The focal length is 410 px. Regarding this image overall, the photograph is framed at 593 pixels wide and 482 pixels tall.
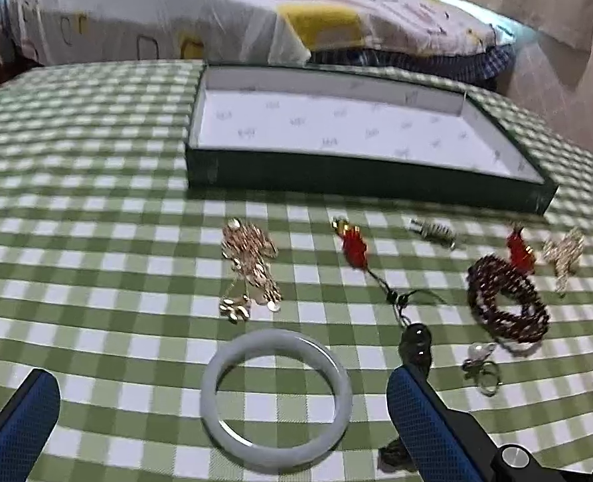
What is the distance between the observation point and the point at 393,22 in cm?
83.6

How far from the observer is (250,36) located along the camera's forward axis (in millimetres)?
651

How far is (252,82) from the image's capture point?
439 mm

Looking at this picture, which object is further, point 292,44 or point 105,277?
point 292,44

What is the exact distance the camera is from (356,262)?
0.824 feet

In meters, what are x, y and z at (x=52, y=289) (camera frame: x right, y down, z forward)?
(-0.138, 0.027, 0.201)

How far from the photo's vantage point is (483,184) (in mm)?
312

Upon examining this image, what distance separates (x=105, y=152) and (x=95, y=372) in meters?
0.216

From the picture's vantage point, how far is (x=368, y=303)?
9.12 inches

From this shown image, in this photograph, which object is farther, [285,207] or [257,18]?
[257,18]

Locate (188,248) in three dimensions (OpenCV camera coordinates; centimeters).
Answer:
(-6.6, 0.5, 24.3)

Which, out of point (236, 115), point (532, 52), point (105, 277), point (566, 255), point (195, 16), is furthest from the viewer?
point (532, 52)

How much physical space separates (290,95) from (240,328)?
326mm

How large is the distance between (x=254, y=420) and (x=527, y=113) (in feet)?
2.467

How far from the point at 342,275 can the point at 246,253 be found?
0.196ft

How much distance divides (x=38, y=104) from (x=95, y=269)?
30.7 centimetres

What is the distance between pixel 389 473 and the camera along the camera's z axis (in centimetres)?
15.6

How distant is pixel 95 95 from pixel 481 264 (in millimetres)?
429

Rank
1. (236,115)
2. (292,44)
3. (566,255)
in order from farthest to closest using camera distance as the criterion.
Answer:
1. (292,44)
2. (236,115)
3. (566,255)

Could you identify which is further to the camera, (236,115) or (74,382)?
(236,115)

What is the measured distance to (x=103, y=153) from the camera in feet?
1.035

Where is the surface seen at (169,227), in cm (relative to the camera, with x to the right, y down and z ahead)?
(-8.2, -0.9, 25.5)

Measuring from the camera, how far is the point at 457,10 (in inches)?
55.28
